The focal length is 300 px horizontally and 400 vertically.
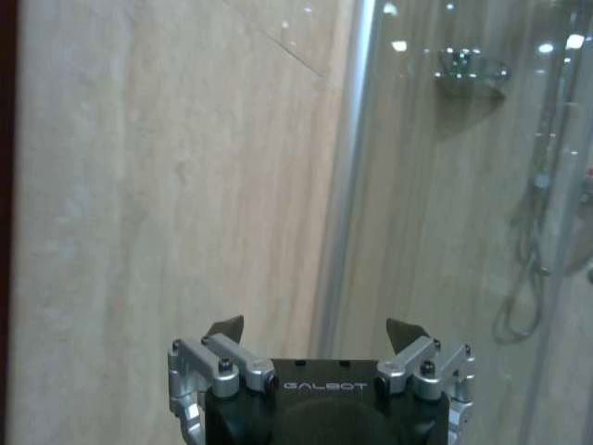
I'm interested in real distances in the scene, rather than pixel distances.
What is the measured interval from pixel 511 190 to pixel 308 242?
0.413m

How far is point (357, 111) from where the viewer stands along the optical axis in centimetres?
66.3

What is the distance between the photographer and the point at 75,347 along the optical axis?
329mm

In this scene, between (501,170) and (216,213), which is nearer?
(216,213)

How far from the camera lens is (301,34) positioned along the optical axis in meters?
0.526

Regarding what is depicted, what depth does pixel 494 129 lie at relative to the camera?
0.605 metres

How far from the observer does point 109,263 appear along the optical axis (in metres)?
0.346

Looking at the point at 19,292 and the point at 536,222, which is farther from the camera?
the point at 536,222

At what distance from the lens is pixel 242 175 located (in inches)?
18.54

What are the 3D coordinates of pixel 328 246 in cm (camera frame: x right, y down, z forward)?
(5.5, 3.5, 66.8)

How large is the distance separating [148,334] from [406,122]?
0.515 metres

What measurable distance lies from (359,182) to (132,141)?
0.457 metres

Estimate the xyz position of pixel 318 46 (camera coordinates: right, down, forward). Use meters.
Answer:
(0.027, -0.247, 0.560)

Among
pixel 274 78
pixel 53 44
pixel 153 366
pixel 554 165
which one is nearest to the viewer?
pixel 53 44

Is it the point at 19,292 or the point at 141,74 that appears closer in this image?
the point at 19,292

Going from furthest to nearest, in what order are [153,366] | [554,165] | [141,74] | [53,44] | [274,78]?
[554,165] → [274,78] → [153,366] → [141,74] → [53,44]

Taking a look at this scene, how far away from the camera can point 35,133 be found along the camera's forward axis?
275 millimetres

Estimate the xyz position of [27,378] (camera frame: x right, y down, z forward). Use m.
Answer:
(-0.274, 0.114, 0.297)

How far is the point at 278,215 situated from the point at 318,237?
4.93 inches

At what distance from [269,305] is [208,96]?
288 mm

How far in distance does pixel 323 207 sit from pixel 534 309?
1.479ft

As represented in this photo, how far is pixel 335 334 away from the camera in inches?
27.31

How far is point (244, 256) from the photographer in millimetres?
493
